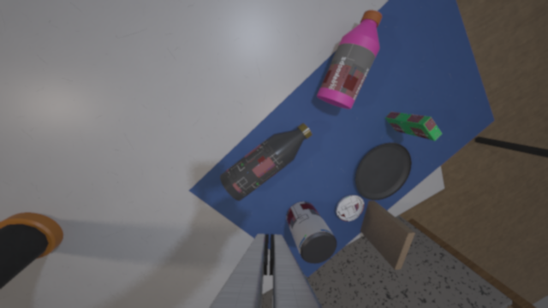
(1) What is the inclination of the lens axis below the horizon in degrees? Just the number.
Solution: 69
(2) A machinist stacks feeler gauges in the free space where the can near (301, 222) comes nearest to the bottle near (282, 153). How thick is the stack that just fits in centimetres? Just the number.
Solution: 10.8
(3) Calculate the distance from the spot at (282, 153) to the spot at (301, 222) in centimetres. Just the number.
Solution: 15.3
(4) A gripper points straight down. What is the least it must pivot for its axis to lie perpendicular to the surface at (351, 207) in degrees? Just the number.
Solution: 1
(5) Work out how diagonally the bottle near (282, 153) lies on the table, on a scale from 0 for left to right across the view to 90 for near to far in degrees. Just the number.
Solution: 36
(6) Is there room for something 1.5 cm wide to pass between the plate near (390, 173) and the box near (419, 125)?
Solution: Yep.
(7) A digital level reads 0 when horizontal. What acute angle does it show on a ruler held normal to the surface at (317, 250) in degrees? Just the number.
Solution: 90
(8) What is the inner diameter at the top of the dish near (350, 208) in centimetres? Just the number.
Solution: 6.7
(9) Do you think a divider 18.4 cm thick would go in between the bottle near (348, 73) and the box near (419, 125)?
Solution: Nope.
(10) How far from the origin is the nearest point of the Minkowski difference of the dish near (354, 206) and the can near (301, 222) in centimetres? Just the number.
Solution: 5.0
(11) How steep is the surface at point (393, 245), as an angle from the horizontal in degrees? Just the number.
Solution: 90
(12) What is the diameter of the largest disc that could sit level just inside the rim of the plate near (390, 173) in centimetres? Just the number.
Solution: 14.7
